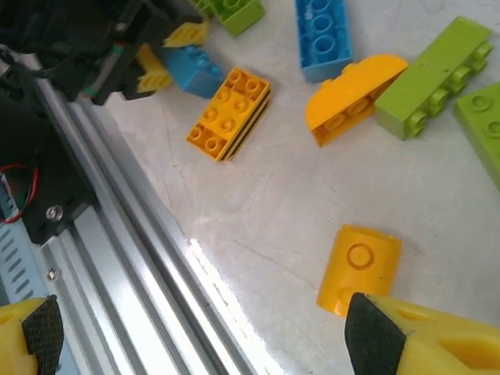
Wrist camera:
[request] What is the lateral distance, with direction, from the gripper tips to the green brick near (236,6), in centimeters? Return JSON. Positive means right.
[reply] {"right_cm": 2.7}
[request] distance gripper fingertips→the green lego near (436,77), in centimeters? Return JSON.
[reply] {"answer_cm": 18.8}
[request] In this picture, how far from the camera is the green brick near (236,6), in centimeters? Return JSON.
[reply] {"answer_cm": 29.4}
